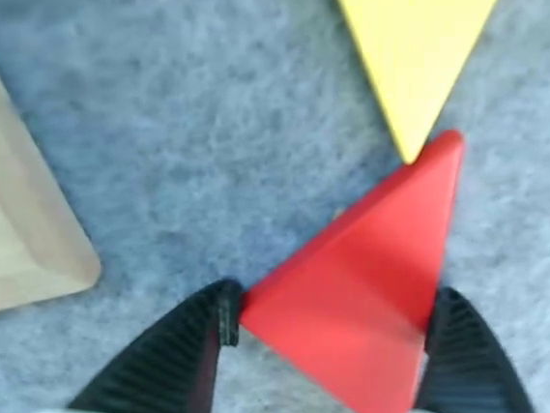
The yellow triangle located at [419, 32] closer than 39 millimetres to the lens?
no
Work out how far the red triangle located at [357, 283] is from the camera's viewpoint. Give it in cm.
It's 10.3 centimetres away.
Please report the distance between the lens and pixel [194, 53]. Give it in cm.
8.9 centimetres.
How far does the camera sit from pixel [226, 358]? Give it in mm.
Maybe 125 millimetres.
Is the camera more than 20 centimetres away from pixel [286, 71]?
no
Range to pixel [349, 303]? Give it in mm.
It's about 105 millimetres away.
